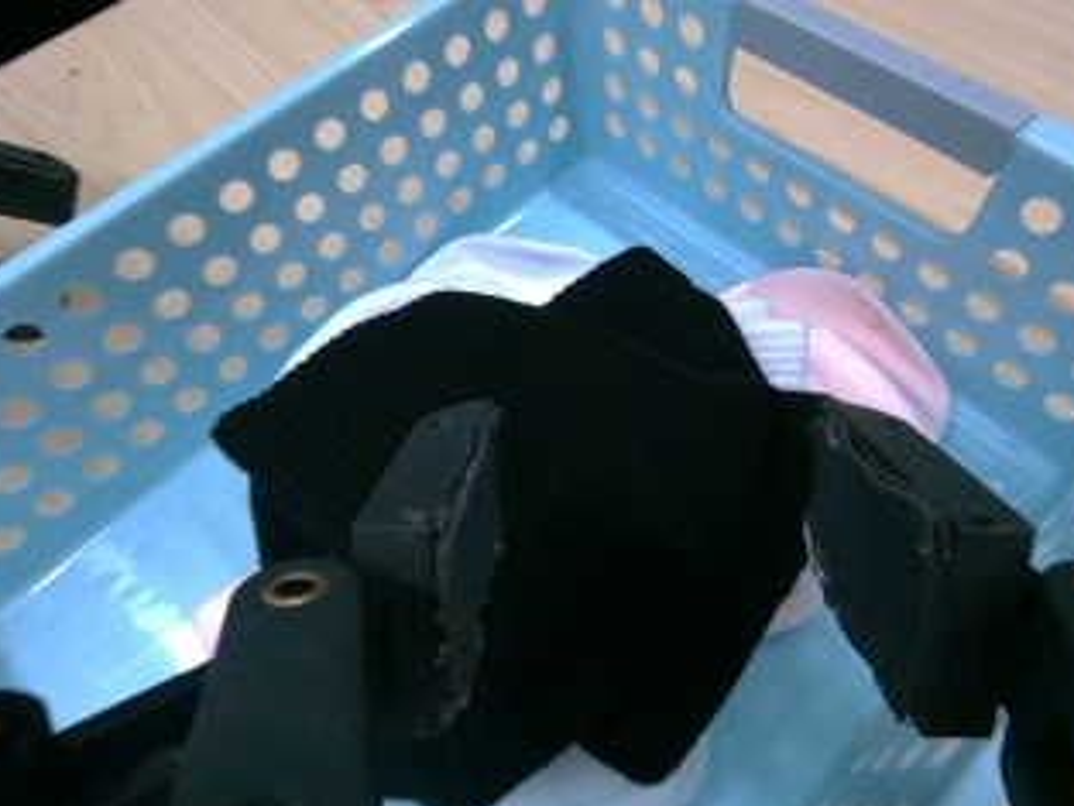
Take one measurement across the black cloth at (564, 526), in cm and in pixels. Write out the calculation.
Real size ≈ 11.2 cm
Endpoints: (445, 297), (684, 756)
Apparent size = √((684 - 445)² + (756 - 297)²) = 517 px
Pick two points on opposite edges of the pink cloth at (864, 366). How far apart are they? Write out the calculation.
Real size ≈ 6.7 cm
Endpoints: (772, 275), (935, 437)
Apparent size = √((935 - 772)² + (437 - 275)²) = 230 px
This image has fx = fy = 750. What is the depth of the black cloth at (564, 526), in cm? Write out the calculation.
Distance from the camera = focal length × real size / apparent size = 750 × 11.2 / 517 = 16.2 cm
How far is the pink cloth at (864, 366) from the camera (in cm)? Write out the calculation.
Distance from the camera = focal length × real size / apparent size = 750 × 6.7 / 230 = 21.8 cm
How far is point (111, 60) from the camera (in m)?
0.348
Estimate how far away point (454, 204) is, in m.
0.247
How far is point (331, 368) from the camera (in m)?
0.172
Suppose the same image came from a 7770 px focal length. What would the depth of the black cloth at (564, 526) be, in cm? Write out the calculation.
Distance from the camera = focal length × real size / apparent size = 7770 × 11.2 / 517 = 168.3 cm
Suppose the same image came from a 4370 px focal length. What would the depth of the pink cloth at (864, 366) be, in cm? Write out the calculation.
Distance from the camera = focal length × real size / apparent size = 4370 × 6.7 / 230 = 127.3 cm
